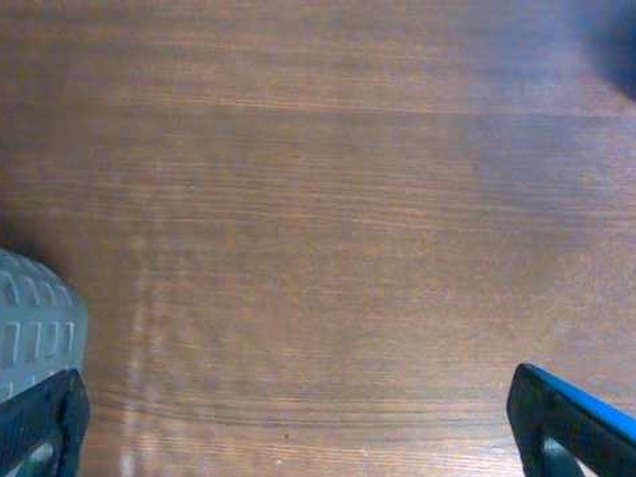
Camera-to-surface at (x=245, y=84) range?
approximately 15.4 in
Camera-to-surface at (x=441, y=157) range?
approximately 15.0 in
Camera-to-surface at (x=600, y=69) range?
approximately 15.6 in
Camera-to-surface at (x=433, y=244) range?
approximately 14.4 in
